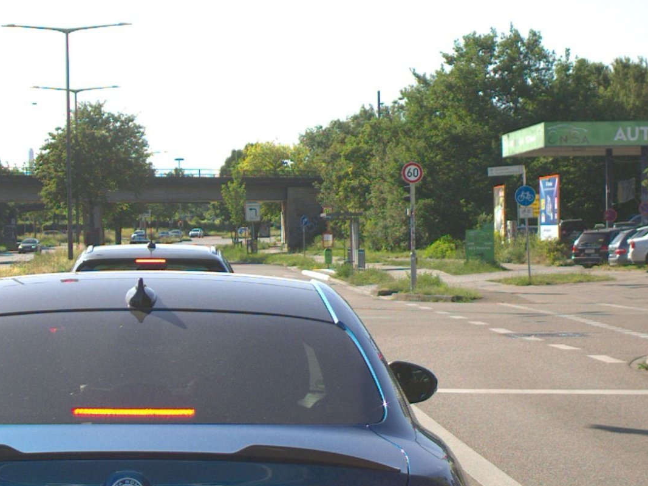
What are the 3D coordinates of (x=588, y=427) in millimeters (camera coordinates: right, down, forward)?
(2208, 1532, 17466)

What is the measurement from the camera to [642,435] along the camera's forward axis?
665 inches

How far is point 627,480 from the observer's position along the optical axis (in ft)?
44.8

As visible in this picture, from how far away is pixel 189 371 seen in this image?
469 centimetres

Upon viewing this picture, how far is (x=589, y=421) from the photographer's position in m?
18.1

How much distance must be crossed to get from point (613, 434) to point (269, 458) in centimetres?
1252

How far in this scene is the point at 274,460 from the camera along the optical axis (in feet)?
15.6

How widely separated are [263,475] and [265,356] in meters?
0.76

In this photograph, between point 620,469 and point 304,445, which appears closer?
point 304,445

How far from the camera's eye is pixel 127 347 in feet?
15.4

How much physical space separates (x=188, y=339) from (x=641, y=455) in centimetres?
1104

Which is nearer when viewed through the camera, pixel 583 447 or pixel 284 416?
pixel 284 416

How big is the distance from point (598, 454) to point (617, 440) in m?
1.05

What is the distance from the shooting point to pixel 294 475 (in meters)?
4.59

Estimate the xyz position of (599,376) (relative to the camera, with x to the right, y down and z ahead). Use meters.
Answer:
(3.11, 1.49, 23.63)

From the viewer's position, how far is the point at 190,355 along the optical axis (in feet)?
17.1

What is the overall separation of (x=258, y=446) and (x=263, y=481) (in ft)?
1.07

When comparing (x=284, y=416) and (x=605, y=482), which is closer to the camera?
(x=284, y=416)

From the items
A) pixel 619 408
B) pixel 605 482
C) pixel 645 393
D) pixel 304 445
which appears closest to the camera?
pixel 304 445

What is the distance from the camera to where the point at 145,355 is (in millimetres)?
5103

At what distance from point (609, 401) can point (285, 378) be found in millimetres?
15473

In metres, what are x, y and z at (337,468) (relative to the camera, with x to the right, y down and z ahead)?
(0.03, 0.51, 4.75)

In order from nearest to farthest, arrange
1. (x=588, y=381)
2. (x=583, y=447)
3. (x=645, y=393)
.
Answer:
(x=583, y=447), (x=645, y=393), (x=588, y=381)
